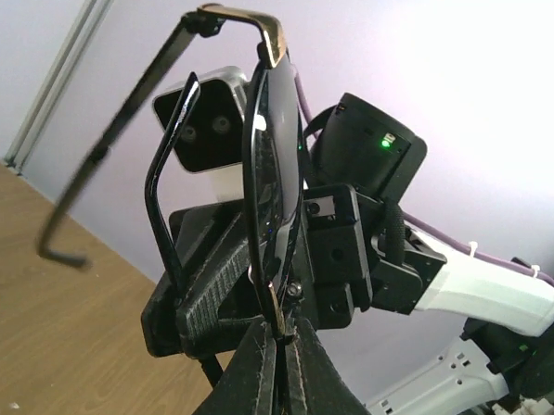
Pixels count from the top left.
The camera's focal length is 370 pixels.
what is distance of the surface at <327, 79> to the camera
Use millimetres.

650 mm.

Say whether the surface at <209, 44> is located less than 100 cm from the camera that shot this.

Yes.

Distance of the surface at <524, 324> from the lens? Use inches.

14.2 in.

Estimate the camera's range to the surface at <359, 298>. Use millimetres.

179 mm.

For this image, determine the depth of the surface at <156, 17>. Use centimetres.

69.6 cm.

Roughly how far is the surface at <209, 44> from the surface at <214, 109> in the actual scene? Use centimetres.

59.0 cm.

